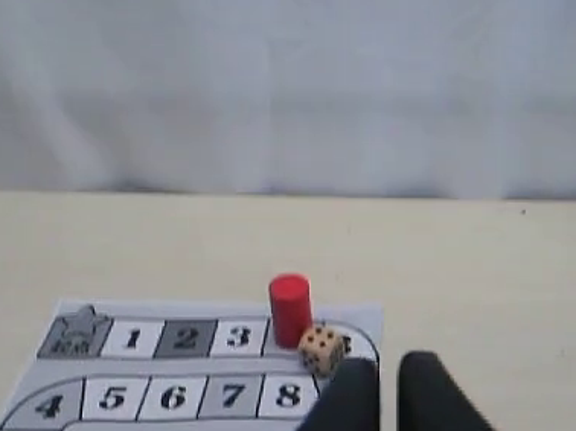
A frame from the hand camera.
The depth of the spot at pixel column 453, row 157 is 78.7 centimeters.
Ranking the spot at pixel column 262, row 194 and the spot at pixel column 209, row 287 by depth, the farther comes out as the spot at pixel column 262, row 194.
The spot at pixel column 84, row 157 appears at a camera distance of 85.8 centimeters.
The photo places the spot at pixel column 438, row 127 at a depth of 76.9 centimeters.
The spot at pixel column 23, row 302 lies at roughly 72.4 centimeters from the camera.
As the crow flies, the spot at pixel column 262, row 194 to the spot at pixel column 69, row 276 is 22.4 centimeters.
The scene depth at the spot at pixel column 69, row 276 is 75.2 centimeters.
